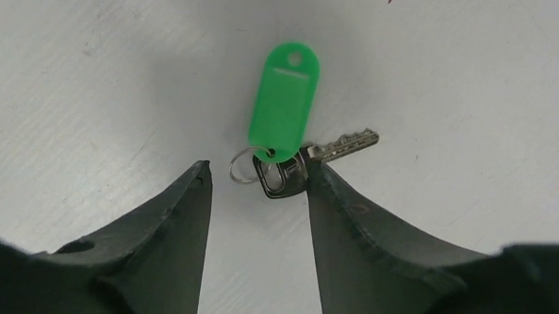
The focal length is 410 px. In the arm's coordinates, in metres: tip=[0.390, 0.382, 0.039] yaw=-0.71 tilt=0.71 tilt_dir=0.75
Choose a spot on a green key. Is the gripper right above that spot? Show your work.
Green key: at (290, 74)
Spot straight below the gripper: (255, 154)
Error right in the picture ≈ 0.014 m
Error up in the picture ≈ 0.033 m
Picture right, in the arm's axes = (cos(yaw), sin(yaw)) = (cos(-0.71), sin(-0.71)) = (0.758, -0.652)
Picture up, in the arm's axes = (-sin(yaw), cos(yaw)) = (0.652, 0.758)
Move = error right * picture right + error up * picture up = 0.014 * (0.758, -0.652) + 0.033 * (0.652, 0.758) = (0.032, 0.016) m
New position = tip + move = (0.390, 0.382) + (0.032, 0.016) = (0.422, 0.398) m
Distance to move = sqrt(0.032^2 + 0.016^2) = 0.036 m
Lined up (within 0.02 m)? 0.036 >= 0.02, so no
